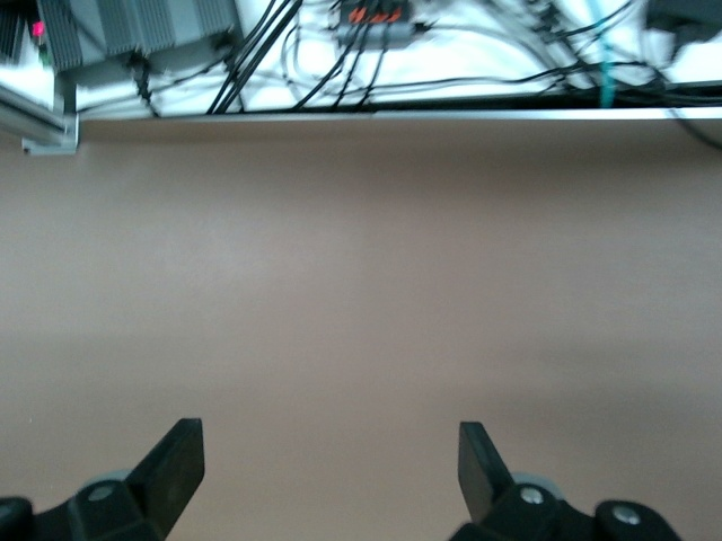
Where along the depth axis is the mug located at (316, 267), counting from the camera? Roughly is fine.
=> no mug visible
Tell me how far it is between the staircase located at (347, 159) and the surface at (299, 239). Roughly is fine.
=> not visible
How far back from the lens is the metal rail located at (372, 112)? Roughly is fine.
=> 0.56 m
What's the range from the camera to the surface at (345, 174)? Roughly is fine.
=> 0.56 m
